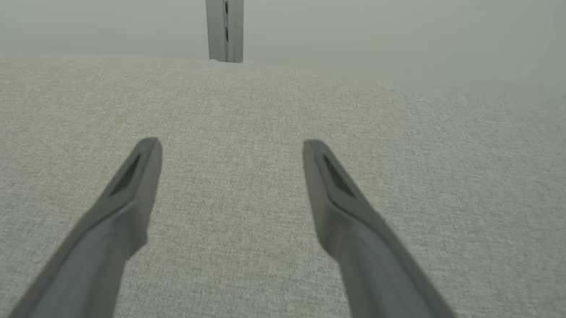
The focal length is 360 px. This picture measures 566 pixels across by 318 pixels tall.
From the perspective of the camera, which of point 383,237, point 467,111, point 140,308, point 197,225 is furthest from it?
point 467,111

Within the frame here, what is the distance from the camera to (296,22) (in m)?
0.693

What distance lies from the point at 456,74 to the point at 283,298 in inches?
26.95

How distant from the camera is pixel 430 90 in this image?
40.8 cm

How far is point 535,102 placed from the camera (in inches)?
16.10

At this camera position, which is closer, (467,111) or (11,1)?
(467,111)

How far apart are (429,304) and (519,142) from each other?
0.326m

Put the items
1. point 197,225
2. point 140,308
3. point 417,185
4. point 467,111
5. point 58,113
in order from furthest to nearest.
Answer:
point 467,111 → point 58,113 → point 417,185 → point 197,225 → point 140,308

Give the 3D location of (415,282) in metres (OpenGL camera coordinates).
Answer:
(0.023, -0.022, -0.072)

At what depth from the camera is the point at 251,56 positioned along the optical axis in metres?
0.742

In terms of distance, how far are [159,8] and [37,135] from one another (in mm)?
492

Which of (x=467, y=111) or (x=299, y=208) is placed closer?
(x=299, y=208)

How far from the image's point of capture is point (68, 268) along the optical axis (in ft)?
0.205

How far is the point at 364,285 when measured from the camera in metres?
0.075

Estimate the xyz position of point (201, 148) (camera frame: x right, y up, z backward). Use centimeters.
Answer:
(-6.6, 0.8, -28.7)

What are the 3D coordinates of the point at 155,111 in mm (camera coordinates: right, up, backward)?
(-120, 45, -324)

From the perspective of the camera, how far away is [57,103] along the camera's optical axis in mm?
323

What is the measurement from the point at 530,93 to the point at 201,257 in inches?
15.78

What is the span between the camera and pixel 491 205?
0.273 m

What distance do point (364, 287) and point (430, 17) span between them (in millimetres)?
716

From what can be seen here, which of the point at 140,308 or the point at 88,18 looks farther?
the point at 88,18

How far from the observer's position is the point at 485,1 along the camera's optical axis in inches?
26.07

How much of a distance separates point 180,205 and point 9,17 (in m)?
0.794
